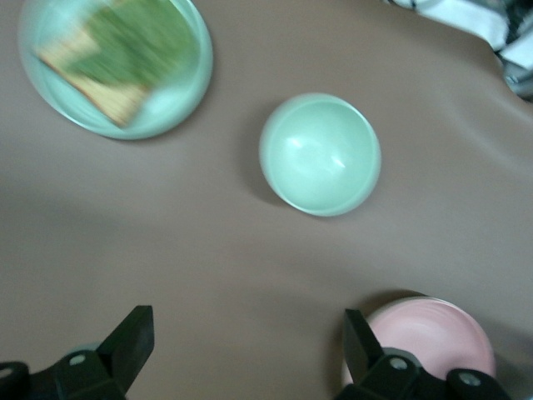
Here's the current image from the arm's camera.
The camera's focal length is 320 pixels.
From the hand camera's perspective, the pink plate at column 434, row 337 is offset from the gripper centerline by 0.14m down.
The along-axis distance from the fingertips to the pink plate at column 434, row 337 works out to 0.25m.
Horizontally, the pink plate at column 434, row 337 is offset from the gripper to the right.
